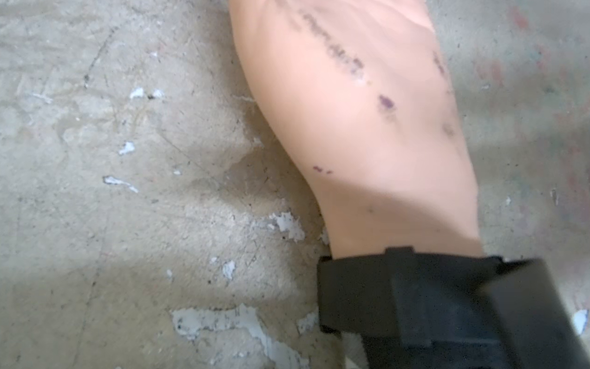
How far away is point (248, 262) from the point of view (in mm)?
114

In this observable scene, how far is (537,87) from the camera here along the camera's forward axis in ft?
0.703

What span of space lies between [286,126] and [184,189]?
0.044 meters

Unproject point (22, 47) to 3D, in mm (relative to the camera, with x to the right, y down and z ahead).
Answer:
(-93, -43, 99)

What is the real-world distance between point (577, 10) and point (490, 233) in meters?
0.187

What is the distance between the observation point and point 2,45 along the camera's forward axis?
97 mm

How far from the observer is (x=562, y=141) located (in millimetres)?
213

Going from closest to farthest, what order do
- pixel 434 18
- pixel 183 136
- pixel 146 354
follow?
pixel 146 354 → pixel 183 136 → pixel 434 18

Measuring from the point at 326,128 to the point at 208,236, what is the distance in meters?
0.055

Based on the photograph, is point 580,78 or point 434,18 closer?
point 434,18

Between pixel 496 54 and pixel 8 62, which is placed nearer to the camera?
pixel 8 62

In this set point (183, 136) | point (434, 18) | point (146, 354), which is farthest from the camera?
point (434, 18)

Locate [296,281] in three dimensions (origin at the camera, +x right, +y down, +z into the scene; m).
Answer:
(0.000, 0.036, 0.120)

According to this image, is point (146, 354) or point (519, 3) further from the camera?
point (519, 3)

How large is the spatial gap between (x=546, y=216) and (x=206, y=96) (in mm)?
193

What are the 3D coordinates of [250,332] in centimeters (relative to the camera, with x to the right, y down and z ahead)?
(-1.7, 5.1, 10.8)

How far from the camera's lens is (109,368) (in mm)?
88

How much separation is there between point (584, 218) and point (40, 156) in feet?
0.908

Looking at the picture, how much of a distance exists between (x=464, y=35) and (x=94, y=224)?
0.211m

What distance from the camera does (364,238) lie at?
0.311 feet

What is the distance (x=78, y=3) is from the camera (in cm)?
11.1

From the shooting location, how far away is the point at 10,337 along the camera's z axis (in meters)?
0.079

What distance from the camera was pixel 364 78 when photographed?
0.305 ft
